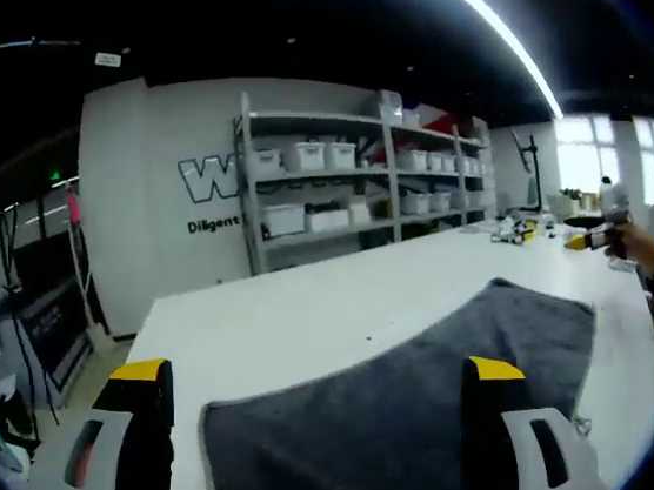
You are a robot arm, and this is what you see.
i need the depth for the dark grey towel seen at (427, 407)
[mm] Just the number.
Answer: 243
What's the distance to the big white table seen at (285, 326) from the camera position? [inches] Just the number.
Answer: 20.2
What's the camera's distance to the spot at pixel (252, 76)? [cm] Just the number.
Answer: 262.1
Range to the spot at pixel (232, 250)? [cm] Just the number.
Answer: 278.4
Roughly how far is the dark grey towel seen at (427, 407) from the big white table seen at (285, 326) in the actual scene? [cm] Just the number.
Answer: 34.8
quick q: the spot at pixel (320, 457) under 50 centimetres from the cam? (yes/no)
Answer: yes
